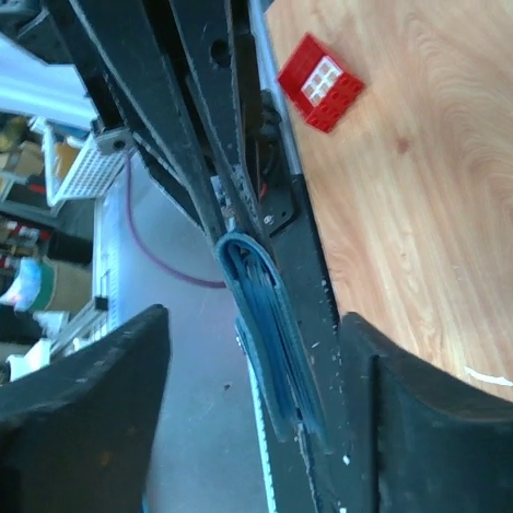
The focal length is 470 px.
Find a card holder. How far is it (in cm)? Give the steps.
Position in the image: (267, 328)
Edges: (235, 228), (298, 425)
Span in the image = √((298 − 235)² + (425 − 228)²) = 207 px
Actual span ≈ 6.7 cm
Depth = focal length × actual span / span in the image = 470 × 6.7 / 207 = 15.2 cm
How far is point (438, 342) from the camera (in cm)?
35.2
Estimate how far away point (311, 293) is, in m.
0.467
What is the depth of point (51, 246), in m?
3.376
